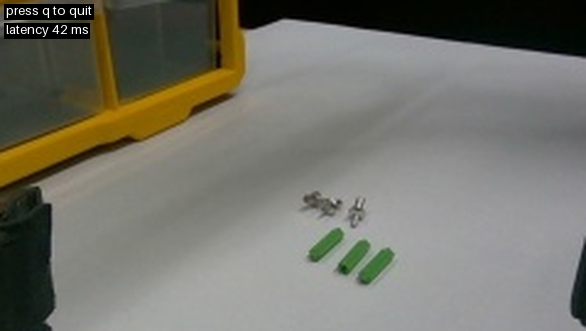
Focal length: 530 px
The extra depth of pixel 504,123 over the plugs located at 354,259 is 163mm.
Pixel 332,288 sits 239mm from the camera.
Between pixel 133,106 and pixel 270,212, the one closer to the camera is pixel 270,212.
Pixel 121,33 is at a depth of 355mm.
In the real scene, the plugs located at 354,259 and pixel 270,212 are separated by 61mm, point to point.
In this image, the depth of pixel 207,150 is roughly 367mm.
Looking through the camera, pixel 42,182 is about 319mm away.
